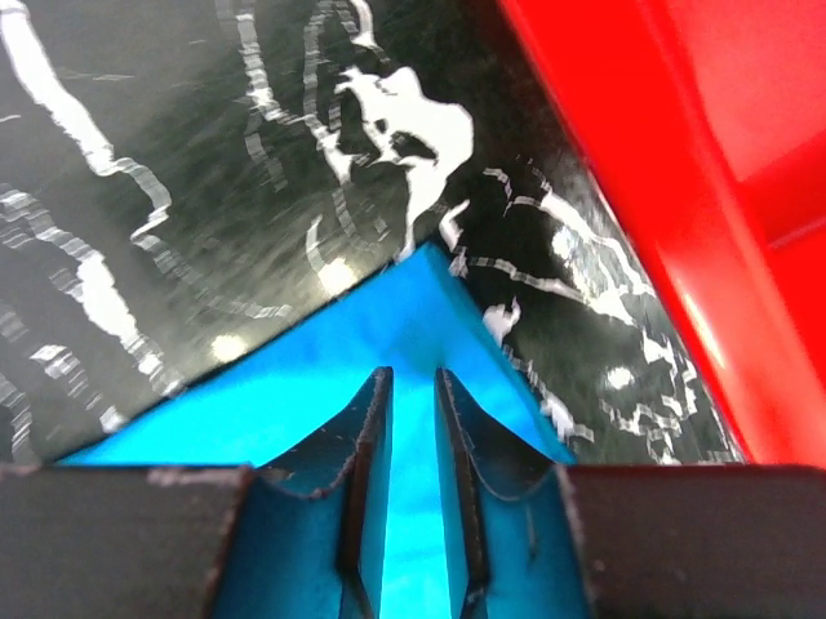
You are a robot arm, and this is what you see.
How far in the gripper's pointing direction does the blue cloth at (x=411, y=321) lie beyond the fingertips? 20 millimeters.
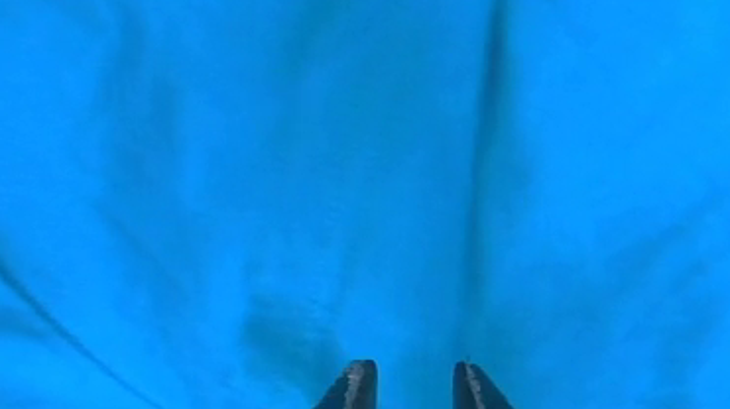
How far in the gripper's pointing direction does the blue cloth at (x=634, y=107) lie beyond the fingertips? 80 millimeters.
